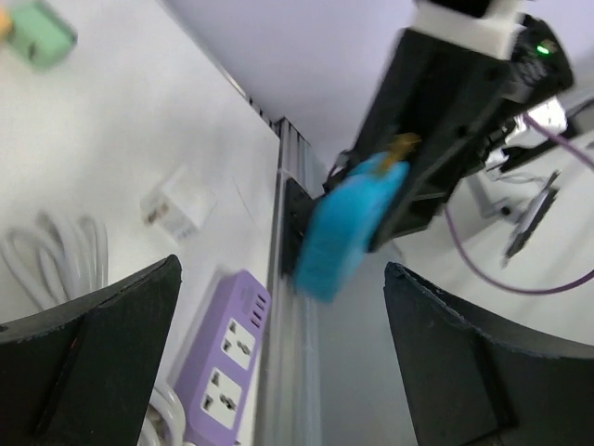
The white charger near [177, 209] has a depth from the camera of 326 millimeters.
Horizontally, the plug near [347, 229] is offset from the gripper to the right.
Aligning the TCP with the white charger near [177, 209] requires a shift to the left.
